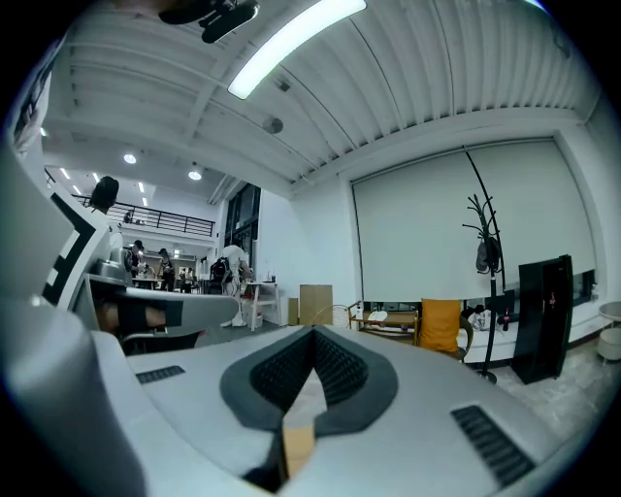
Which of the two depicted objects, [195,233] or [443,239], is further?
[195,233]

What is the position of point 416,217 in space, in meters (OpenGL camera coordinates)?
(1.304, 0.434, -1.607)

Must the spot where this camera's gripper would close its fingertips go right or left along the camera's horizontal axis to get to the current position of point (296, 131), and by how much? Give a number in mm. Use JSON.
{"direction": "left", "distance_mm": 216}

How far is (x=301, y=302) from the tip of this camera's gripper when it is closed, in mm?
2378

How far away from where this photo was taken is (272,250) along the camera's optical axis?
10.152 feet

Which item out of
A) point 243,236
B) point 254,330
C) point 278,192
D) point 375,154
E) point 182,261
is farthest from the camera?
point 182,261

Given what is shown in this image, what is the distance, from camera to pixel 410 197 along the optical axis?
5.468ft

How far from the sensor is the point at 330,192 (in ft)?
7.55

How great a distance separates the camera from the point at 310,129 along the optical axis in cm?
161.7

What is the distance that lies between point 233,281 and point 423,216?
9.591 ft

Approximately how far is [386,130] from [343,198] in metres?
1.17

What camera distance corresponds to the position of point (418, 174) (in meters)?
1.60

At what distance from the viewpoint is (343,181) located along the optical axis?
85.36 inches

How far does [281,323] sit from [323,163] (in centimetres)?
289.5

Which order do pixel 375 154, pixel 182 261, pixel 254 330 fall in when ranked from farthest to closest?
1. pixel 182 261
2. pixel 254 330
3. pixel 375 154

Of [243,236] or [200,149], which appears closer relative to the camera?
[200,149]

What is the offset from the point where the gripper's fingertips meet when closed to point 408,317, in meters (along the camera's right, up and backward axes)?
(0.915, -0.575, -1.093)

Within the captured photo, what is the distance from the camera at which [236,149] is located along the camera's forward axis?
1.79m

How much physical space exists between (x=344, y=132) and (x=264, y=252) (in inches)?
110.18

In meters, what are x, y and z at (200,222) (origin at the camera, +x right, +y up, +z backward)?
(-5.185, 1.360, -5.738)

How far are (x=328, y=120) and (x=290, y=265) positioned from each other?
7.604 feet

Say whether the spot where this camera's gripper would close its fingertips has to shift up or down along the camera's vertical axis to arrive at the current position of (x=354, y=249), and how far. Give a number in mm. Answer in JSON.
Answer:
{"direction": "up", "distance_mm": 85}

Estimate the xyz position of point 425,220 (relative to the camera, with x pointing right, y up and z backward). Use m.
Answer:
(1.380, 0.388, -1.533)

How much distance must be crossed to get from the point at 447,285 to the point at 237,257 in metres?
3.04

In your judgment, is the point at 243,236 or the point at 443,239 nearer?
the point at 443,239

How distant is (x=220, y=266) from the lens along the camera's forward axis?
2231 mm

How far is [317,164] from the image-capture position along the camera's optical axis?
231.7 cm
